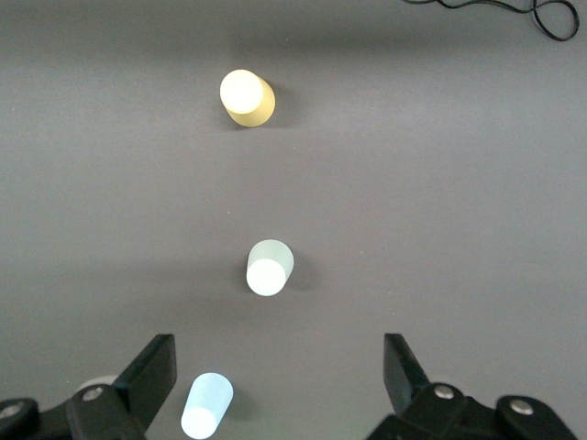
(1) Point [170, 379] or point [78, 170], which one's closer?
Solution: Point [170, 379], it seems.
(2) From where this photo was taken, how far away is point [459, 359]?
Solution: Estimated at 621 millimetres.
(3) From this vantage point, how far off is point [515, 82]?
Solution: Depth: 537 millimetres.
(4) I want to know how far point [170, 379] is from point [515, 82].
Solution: Just about 616 millimetres.
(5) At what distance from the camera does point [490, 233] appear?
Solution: Close to 580 millimetres.
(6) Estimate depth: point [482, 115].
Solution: Looks like 547 millimetres.
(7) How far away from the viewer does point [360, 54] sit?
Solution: Approximately 535 millimetres.
